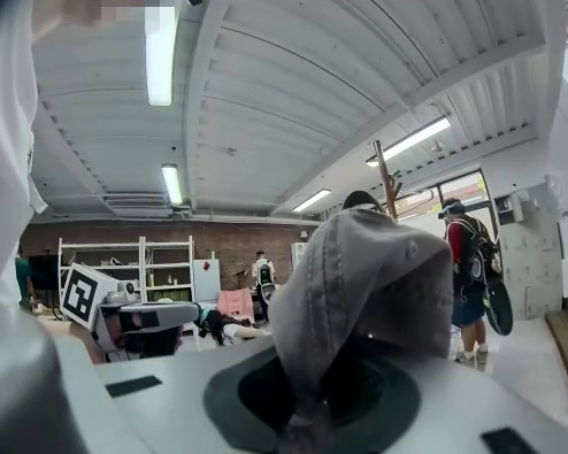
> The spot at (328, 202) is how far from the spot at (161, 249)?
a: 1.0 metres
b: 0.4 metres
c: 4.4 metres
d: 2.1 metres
c: 4.4 metres
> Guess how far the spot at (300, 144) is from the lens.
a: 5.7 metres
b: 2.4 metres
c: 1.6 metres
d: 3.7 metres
b: 2.4 metres
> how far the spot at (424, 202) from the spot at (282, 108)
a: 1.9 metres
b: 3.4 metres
b: 3.4 metres
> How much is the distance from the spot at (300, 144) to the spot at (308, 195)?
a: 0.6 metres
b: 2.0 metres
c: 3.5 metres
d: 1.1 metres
b: 2.0 metres
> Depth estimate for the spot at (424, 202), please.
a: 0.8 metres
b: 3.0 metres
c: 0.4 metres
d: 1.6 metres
b: 3.0 metres
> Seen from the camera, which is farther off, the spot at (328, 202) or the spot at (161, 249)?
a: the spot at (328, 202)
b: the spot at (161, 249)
a: the spot at (328, 202)
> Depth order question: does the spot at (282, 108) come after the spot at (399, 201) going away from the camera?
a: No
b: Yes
a: No
